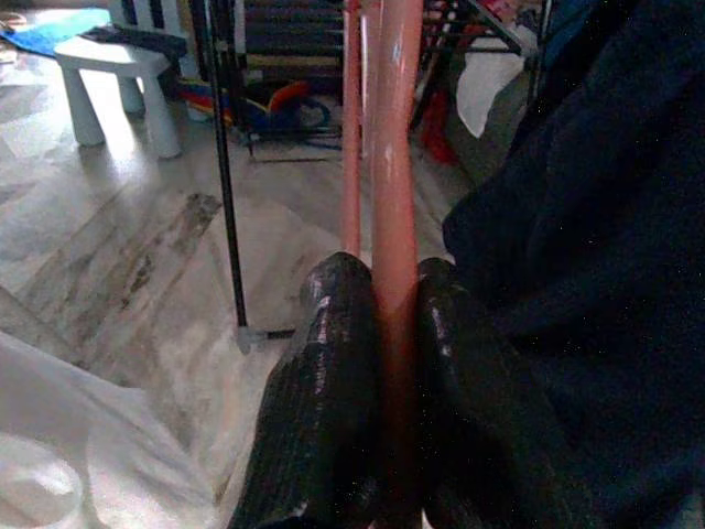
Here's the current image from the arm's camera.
Which sits closer to the camera, point <227, 323> or point <172, 150>, in this frame?
Point <227, 323>
Which sits closer to the camera, point <208, 430> or point <52, 316>, in this frame?
Point <208, 430>
Which sits closer to the camera, point <141, 137> or point <453, 365>, in this frame?
Point <453, 365>
